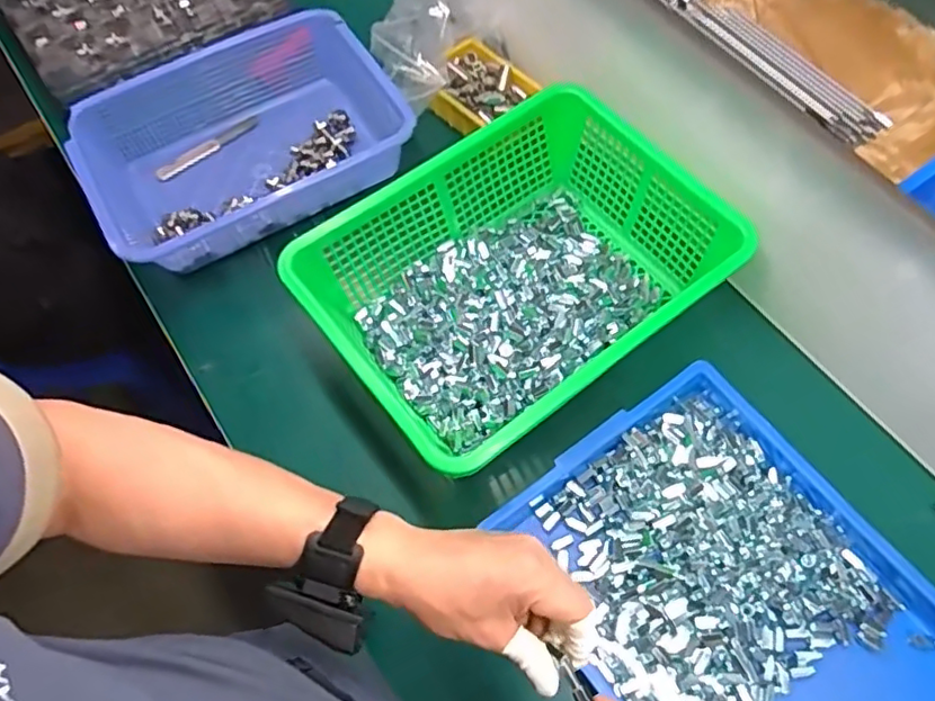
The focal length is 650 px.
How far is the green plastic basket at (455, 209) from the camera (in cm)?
68.6
